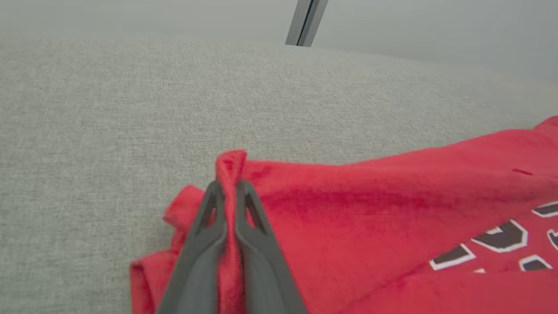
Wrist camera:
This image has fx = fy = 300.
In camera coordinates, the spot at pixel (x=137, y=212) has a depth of 13.6 centimeters.
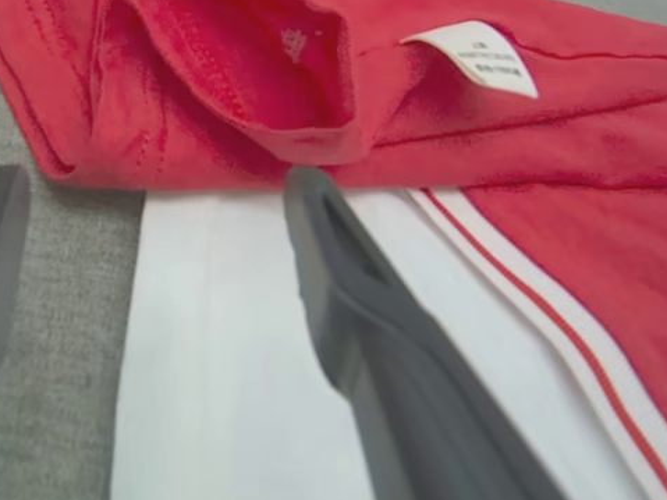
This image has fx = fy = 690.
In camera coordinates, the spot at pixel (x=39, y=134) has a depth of 15.2 centimeters.
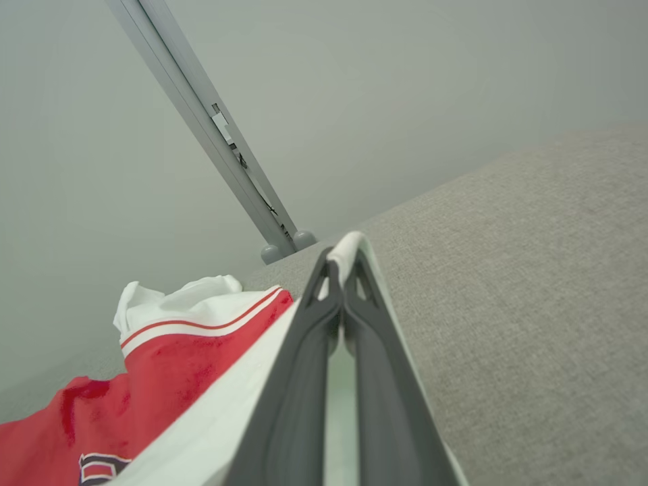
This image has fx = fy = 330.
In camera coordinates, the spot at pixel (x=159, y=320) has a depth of 25.3 centimeters.
